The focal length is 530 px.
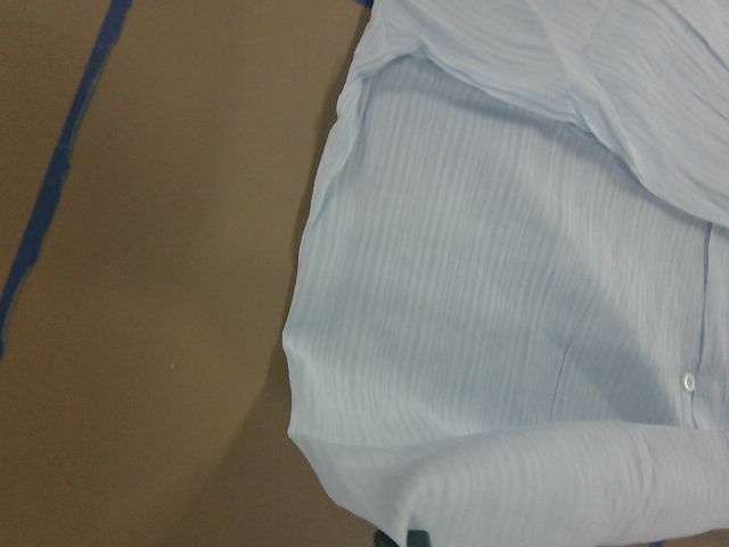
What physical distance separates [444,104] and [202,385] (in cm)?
20.4

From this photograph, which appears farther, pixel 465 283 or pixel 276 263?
pixel 465 283

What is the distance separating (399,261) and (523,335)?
87mm

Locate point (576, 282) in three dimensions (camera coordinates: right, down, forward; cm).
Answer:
(12.8, 0.3, 32.1)

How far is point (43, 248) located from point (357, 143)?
16.7 cm

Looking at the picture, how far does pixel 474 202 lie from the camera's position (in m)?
0.31

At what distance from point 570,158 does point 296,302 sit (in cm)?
18.7

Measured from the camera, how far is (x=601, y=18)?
33.2 centimetres

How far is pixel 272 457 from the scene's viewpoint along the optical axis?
27.7 cm

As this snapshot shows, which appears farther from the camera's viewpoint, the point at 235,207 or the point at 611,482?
the point at 235,207

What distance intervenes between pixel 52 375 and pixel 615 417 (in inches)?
12.37

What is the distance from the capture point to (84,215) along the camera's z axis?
0.26 meters

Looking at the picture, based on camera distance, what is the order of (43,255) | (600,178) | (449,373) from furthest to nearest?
(600,178) > (449,373) > (43,255)

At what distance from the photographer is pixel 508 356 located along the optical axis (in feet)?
1.01

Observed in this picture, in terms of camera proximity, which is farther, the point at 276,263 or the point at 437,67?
the point at 437,67

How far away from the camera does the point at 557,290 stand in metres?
0.32

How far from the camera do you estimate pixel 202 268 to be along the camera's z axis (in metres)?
0.27

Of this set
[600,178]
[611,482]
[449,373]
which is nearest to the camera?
[611,482]

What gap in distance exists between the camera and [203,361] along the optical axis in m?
0.27

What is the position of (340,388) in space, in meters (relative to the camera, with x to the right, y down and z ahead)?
(-0.013, 0.060, 0.285)

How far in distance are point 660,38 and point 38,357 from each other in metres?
0.41

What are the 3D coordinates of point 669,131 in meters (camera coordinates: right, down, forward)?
(0.196, -0.093, 0.340)

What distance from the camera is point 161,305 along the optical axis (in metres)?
0.27
